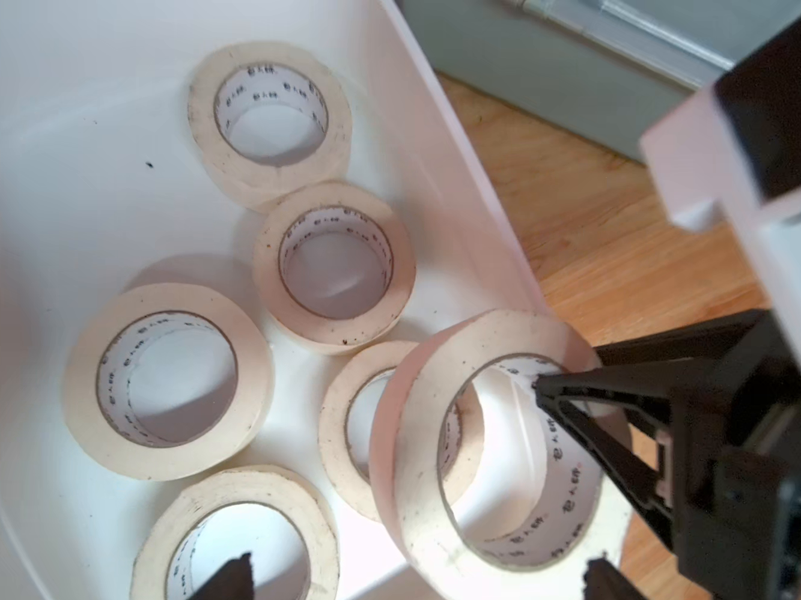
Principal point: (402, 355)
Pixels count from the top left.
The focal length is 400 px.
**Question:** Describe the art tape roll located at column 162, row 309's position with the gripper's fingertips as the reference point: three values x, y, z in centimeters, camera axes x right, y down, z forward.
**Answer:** (-15.8, -7.4, 16.1)

